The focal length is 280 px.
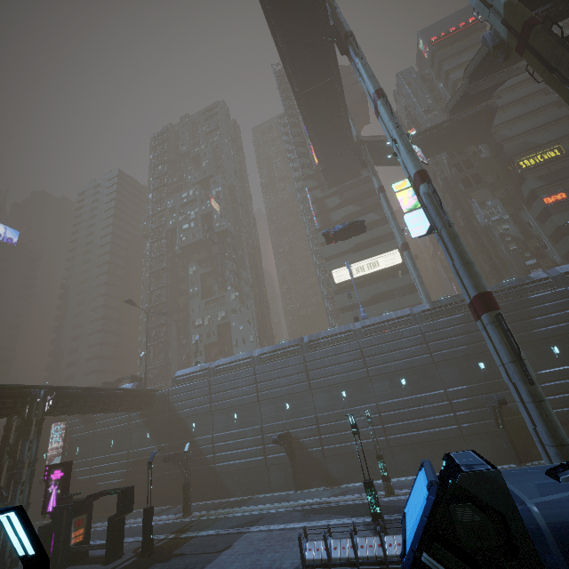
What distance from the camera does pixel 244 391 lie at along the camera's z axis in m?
31.6

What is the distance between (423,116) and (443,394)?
46.1m

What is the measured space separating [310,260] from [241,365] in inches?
1983

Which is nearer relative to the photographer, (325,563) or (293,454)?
(325,563)

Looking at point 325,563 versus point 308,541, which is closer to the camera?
point 325,563

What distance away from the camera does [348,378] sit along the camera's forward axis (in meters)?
28.1

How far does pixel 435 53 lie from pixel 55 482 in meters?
77.3

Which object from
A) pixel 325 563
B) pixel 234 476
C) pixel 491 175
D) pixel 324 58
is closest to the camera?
pixel 325 563

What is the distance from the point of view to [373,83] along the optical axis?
75.9ft

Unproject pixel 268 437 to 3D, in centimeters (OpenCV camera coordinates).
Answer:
(-167, 1562, 2897)

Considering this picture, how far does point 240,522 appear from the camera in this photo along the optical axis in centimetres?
2052

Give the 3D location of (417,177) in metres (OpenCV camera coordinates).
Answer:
(8.81, -7.10, 18.86)

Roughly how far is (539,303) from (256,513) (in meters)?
29.1

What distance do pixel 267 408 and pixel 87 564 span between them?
16.8 meters

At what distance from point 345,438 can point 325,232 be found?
66.1 ft

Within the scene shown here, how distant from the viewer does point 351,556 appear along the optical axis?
39.9 ft

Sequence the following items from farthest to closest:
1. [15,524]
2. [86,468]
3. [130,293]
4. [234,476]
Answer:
[130,293], [86,468], [234,476], [15,524]

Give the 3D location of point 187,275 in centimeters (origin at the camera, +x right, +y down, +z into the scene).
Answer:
(-2066, -198, 6038)

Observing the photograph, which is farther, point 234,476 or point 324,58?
point 324,58

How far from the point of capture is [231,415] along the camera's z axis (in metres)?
31.4

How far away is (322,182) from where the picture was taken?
52375mm

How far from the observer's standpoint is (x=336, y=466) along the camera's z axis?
26078 mm

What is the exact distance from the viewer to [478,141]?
138 ft
